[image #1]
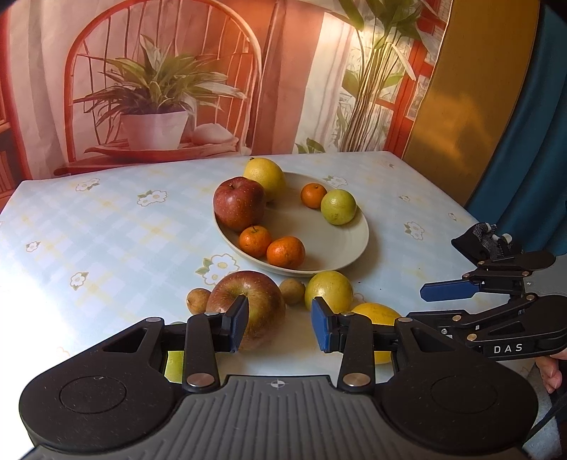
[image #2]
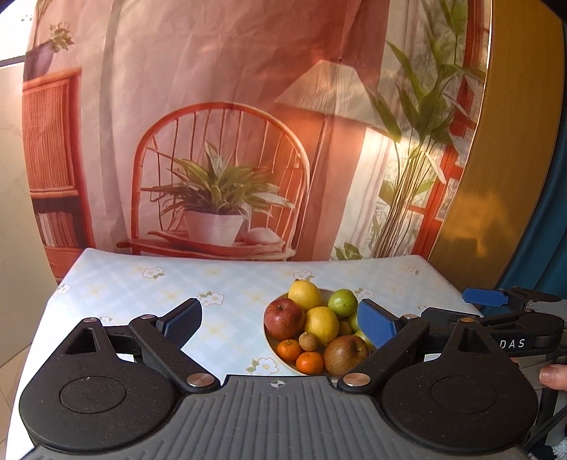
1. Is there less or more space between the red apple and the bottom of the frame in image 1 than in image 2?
more
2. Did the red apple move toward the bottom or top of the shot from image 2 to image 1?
top
